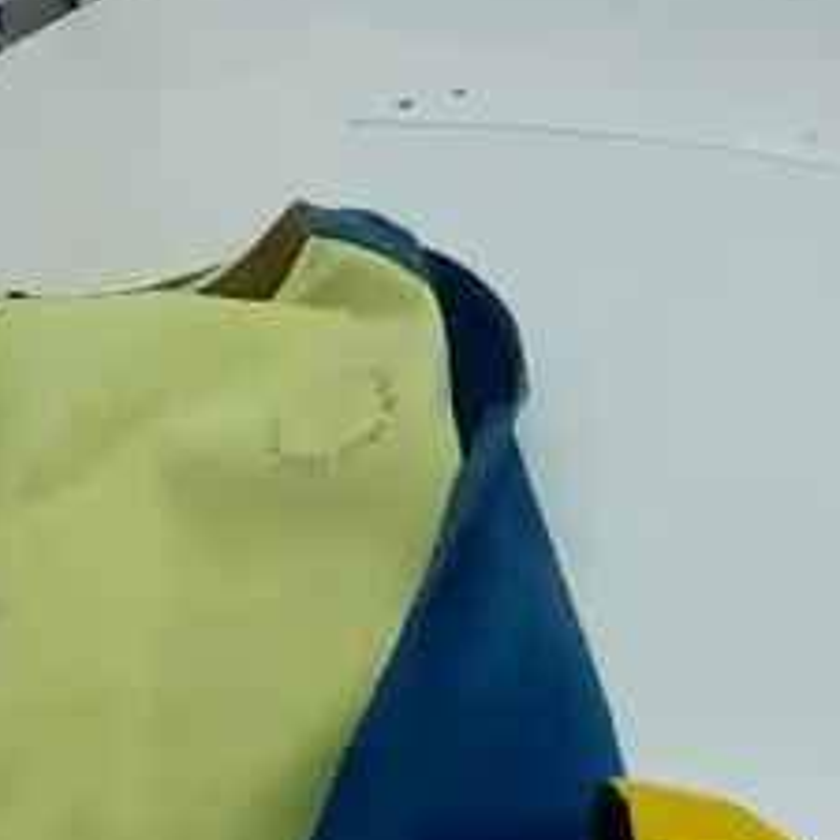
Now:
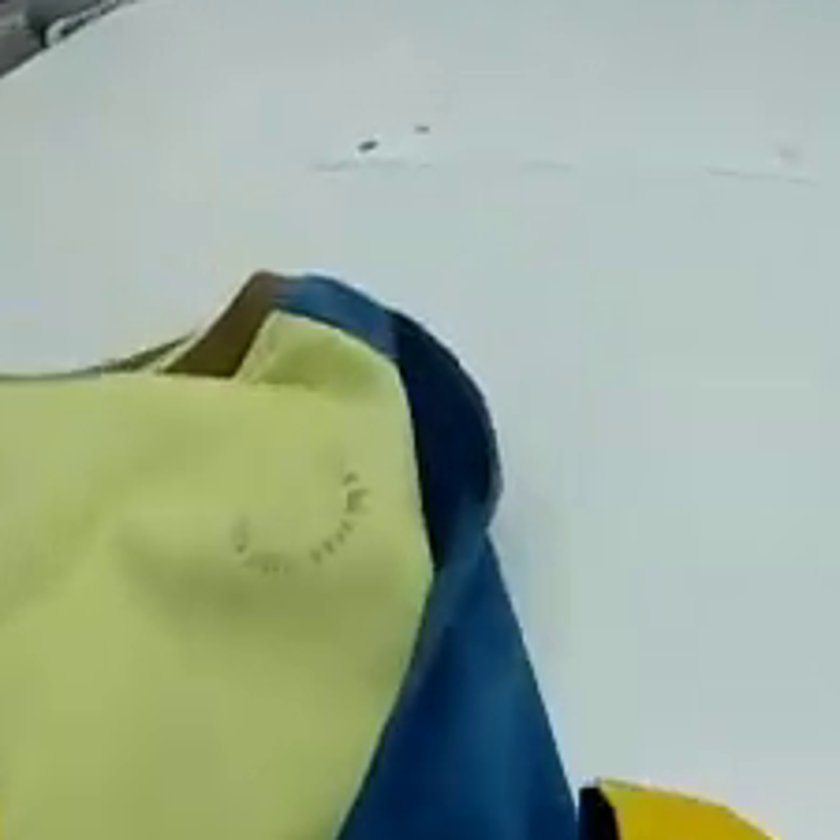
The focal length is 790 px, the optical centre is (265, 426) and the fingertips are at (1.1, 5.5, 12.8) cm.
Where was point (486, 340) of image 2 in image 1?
[520, 283]
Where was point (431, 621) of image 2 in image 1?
[456, 511]
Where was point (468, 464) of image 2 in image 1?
[497, 375]
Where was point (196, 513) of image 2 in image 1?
[228, 418]
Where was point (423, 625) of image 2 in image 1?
[449, 514]
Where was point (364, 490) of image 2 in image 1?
[396, 398]
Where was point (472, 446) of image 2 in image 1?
[501, 359]
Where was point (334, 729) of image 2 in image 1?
[360, 611]
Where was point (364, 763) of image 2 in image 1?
[390, 642]
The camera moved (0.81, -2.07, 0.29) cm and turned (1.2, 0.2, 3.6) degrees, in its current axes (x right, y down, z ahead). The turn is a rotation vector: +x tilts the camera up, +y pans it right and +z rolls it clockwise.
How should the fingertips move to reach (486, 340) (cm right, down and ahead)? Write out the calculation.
Match in image 1: (520, 283)
Lens distortion: too large to triangulate
Estimated depth ≈ 26.9 cm
Right of the camera ≈ 7.8 cm
Down from the camera ≈ -3.0 cm
Offset = (right, down, depth) − fingertips = (7.8, -3.0, 26.9) − (1.1, 5.5, 12.8) = (6.7, -8.5, 14.1) cm
Between the fingers? no
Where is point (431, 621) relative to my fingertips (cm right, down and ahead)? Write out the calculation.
Match in image 1: (456, 511)
Lens distortion: small
Without the rotation = (456, 511) rotated by (-1.2, -0.2, -3.6) degrees = (459, 516)
Parallax in y = 516 − 621 = -105 px
Pixels from centre = 516 − 426 = 90 px
Depth = (focal length × move down − pixels from centre × move ahead) ÷ parallax = (790 × (-2.07) − 90 × 0.29) ÷ (-105) = (-1635.3 − 26.1) ÷ (-105) = -1661.4 ÷ (-105) = 15.8 cm
Right of the camera ≈ 3.5 cm
Down from the camera ≈ 4.1 cm
Offset = (right, down, depth) − fingertips = (3.5, 4.1, 15.8) − (1.1, 5.5, 12.8) = (2.4, -1.4, 3.0) cm
Between the fingers? no
